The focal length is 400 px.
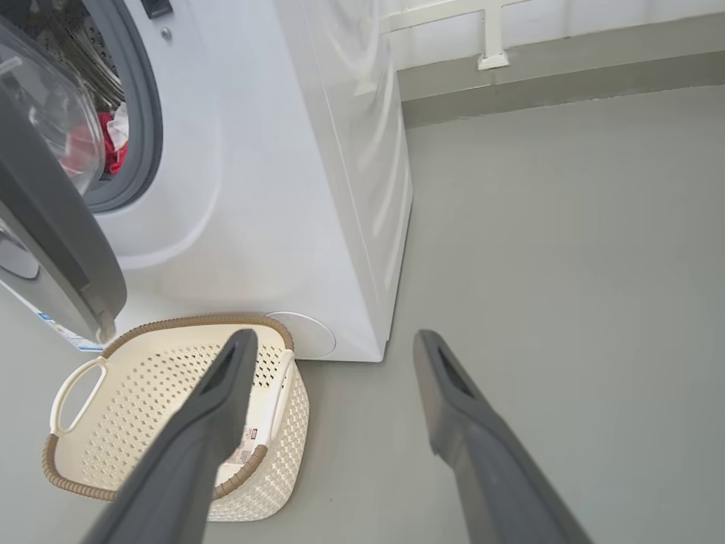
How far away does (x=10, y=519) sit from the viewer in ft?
1.617

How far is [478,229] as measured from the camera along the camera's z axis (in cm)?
71.9

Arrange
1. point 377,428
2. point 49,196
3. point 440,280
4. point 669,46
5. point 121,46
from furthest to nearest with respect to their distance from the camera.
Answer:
1. point 669,46
2. point 440,280
3. point 377,428
4. point 121,46
5. point 49,196

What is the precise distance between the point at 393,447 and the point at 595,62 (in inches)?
37.77

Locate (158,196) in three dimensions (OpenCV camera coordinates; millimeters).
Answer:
(-225, -83, 413)

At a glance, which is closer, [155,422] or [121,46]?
[121,46]

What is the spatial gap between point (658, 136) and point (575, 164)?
165mm

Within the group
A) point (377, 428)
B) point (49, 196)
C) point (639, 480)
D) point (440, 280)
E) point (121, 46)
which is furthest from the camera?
point (440, 280)

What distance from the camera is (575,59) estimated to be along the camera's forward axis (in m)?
0.980

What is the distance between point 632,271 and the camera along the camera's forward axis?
58.0cm

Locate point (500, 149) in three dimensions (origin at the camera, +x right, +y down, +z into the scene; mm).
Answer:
(291, -261, 885)

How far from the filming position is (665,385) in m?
0.459

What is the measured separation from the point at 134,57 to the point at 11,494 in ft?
2.138

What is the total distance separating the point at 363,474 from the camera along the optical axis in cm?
45.5

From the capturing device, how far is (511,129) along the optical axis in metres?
0.932

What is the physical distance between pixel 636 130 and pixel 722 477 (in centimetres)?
67.1

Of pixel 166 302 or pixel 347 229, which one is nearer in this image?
pixel 347 229

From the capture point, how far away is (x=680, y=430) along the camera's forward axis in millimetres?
423

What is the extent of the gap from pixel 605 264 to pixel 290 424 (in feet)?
1.615

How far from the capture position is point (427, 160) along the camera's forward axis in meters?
0.925

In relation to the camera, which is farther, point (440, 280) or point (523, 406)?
point (440, 280)

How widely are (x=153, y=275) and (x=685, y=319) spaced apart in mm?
662

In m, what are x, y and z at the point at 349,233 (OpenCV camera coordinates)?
(-0.015, -0.038, 0.405)
